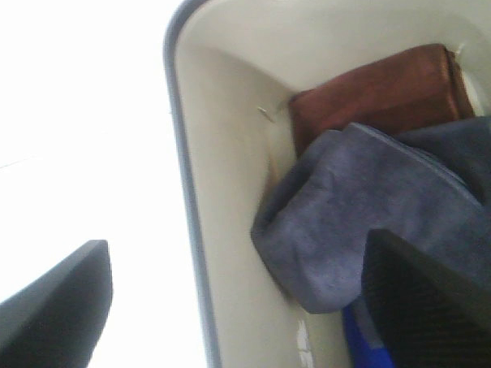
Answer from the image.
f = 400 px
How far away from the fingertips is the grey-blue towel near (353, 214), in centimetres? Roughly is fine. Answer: 25 cm
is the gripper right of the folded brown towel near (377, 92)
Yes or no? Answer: no
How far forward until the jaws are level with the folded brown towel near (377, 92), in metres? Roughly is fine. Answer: 0.30 m
